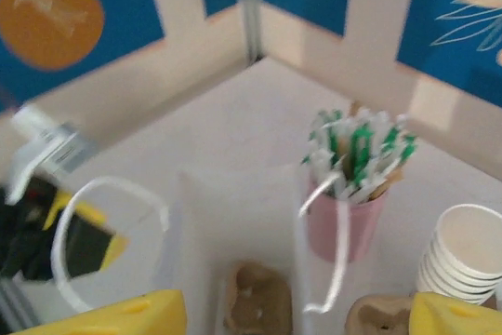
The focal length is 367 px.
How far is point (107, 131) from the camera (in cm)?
78.4
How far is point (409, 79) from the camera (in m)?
0.718
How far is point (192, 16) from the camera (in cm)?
79.6
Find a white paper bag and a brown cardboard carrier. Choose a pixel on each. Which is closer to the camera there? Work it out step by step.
White paper bag: pixel (230, 224), depth: about 40.4 cm
Brown cardboard carrier: pixel (261, 301), depth: about 50.3 cm
Depths: 40.4 < 50.3
Closer to the camera: white paper bag
